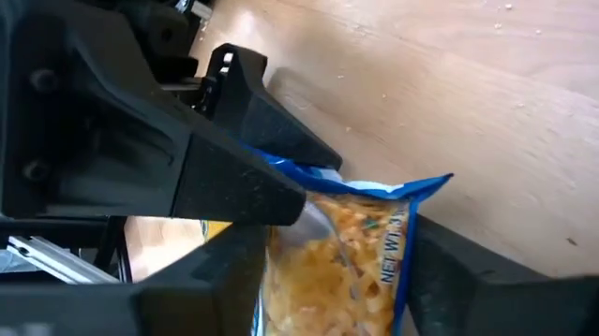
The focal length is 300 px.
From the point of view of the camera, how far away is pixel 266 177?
0.09 m

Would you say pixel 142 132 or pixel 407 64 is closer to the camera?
pixel 142 132

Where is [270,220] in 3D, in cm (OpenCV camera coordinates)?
(-0.9, 1.6, 9.4)

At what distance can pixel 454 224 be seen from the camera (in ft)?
0.34

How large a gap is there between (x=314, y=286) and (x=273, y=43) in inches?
6.30

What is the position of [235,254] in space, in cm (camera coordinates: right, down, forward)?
(-1.4, 1.9, 6.8)

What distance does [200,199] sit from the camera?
0.292ft

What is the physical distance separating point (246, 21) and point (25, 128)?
0.609 ft

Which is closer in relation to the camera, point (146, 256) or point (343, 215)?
point (343, 215)

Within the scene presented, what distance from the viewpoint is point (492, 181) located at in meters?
0.10

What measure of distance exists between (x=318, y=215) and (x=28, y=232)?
42.9 centimetres

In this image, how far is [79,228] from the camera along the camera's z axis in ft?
1.28

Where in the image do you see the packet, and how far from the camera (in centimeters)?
(346, 252), 9.2 centimeters

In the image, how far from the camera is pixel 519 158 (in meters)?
0.09

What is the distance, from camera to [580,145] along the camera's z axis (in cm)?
8.3

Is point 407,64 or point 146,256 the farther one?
point 146,256

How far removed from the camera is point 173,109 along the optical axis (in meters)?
0.09

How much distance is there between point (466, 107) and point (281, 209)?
0.07 m
